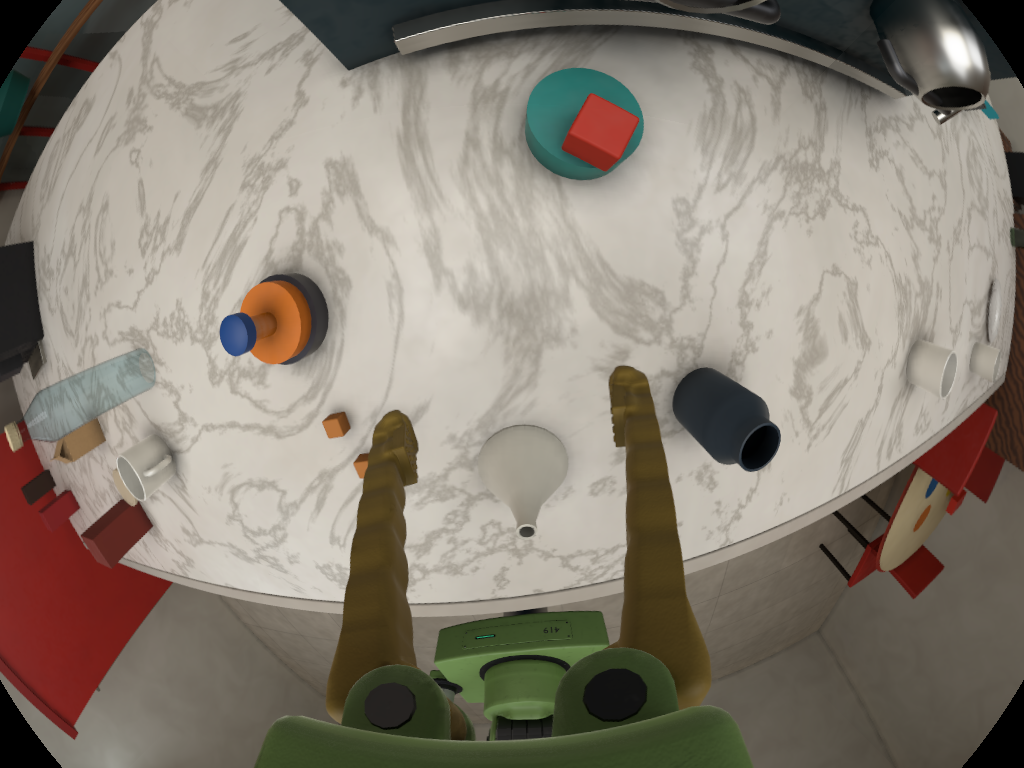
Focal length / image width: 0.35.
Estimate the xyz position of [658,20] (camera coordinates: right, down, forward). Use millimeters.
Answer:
(157, -390, 215)

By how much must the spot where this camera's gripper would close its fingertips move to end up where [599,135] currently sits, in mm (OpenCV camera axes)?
(69, -205, 51)

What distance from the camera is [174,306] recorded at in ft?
1.149

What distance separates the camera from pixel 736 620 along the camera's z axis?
6.757 ft

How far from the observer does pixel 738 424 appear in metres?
0.285

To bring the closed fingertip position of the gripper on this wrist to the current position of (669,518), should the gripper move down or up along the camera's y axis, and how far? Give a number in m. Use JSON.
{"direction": "down", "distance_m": 0.018}

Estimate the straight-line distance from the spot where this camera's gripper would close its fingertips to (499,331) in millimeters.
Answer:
210

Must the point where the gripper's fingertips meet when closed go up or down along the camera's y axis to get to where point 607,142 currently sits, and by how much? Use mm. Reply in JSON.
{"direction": "up", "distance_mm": 200}

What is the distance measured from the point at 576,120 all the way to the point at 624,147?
0.141 ft

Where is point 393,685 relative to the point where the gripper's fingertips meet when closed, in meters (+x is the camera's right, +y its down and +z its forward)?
(-0.019, 0.036, -0.131)

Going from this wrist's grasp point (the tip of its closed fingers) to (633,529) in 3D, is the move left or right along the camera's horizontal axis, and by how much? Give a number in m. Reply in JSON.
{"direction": "right", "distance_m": 0.029}

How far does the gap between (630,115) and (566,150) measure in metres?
0.066

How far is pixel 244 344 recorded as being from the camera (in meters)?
0.261

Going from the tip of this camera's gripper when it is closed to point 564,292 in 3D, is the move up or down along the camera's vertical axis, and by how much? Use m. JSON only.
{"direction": "up", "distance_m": 0.108}

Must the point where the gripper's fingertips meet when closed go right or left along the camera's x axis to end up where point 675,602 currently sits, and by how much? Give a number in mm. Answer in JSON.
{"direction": "right", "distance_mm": 30}

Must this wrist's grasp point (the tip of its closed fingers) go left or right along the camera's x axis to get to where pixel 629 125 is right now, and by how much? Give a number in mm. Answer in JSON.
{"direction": "right", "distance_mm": 94}

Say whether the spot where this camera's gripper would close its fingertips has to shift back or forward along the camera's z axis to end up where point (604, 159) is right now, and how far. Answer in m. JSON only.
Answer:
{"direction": "forward", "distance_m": 0.071}

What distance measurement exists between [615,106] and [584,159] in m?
0.058

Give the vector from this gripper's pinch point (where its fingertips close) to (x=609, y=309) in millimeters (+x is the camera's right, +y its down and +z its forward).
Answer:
(104, -92, 191)

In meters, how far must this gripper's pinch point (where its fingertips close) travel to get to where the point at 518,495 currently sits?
0.197
